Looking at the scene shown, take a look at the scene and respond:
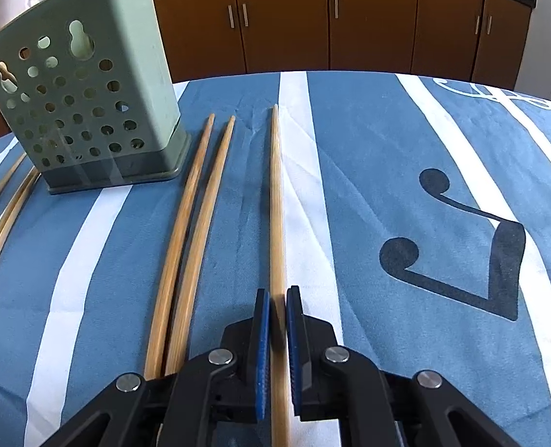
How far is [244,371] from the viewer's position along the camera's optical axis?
0.076 meters

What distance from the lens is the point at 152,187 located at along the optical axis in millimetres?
190

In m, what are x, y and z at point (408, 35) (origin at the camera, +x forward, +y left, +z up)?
(1.068, -0.604, 0.857)

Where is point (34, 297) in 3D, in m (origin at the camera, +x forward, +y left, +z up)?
(0.137, 0.149, -0.046)

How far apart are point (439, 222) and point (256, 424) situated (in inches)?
5.48

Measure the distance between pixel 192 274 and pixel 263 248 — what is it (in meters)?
0.038

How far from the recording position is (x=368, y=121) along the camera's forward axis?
223 mm

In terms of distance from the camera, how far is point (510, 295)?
117 mm

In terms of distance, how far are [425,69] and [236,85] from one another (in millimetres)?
1345

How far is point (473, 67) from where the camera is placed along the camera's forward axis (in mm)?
1148

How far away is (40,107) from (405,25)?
4.631ft

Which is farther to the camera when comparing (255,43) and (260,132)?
(255,43)

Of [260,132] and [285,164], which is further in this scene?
[260,132]

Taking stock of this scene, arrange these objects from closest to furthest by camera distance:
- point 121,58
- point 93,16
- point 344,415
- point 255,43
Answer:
1. point 344,415
2. point 93,16
3. point 121,58
4. point 255,43

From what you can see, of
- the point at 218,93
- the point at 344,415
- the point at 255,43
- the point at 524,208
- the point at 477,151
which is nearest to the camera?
the point at 344,415

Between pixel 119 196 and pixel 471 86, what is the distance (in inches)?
15.24

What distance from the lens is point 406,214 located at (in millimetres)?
157

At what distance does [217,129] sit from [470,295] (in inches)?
8.25

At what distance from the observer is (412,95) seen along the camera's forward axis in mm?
255

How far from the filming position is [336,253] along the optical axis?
0.476 feet

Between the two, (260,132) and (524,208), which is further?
(260,132)

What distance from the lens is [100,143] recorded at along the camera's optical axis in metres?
0.169

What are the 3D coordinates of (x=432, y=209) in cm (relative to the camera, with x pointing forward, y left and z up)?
(15.9, -9.2, 0.8)
